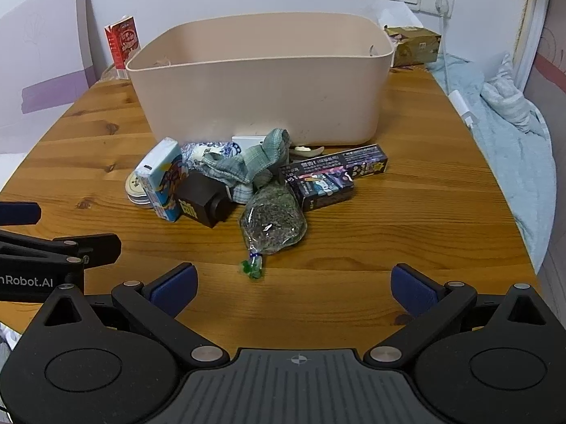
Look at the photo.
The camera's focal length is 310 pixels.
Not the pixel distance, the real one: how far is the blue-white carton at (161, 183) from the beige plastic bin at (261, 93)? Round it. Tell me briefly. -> About 12 cm.
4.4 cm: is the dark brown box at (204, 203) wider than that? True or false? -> True.
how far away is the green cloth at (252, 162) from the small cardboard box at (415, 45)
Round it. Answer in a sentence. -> I'd say 44 cm.
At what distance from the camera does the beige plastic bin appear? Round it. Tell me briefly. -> Close to 28 cm.
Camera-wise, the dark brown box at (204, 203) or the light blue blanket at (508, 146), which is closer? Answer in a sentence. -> The nearer one is the dark brown box.
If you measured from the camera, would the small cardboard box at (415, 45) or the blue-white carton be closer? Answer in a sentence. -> It's the blue-white carton.
